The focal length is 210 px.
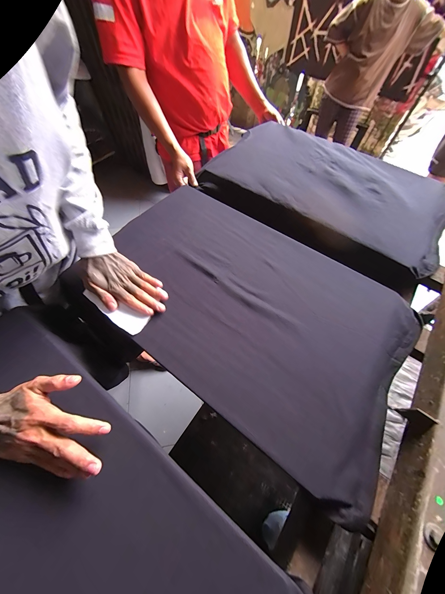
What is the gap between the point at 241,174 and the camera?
620mm

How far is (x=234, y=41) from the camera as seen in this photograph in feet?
2.286

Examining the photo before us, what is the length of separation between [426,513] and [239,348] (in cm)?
29.7

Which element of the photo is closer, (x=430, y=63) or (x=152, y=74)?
(x=152, y=74)

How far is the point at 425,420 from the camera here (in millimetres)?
305

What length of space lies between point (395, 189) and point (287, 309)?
0.471 metres

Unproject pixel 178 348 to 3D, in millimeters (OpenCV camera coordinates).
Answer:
(-79, 93, 373)

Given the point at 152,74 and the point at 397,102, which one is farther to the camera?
the point at 397,102

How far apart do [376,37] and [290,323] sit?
1939 millimetres

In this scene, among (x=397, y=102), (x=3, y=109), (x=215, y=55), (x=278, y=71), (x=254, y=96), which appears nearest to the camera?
(x=3, y=109)

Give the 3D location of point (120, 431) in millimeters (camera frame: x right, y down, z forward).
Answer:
(-152, 200, 311)

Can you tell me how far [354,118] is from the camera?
1.577m

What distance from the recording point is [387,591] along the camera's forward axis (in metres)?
0.230

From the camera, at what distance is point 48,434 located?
11.09 inches

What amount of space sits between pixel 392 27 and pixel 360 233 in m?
1.707

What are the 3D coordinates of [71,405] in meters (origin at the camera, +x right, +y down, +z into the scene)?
(-0.226, 0.162, 0.312)

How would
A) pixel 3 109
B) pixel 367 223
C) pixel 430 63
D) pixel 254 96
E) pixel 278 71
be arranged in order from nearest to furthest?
pixel 3 109
pixel 367 223
pixel 254 96
pixel 430 63
pixel 278 71

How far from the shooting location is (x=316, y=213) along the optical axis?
54.3 centimetres

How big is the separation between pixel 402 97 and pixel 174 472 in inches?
101.72

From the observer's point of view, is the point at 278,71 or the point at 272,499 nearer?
the point at 272,499

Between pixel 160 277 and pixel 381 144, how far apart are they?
268.4cm

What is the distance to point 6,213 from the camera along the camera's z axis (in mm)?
207

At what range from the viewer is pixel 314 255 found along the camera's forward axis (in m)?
0.482
